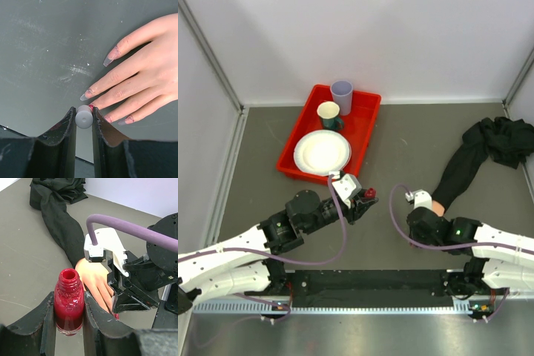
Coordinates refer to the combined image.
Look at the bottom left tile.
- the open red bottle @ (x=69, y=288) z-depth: 4 inches
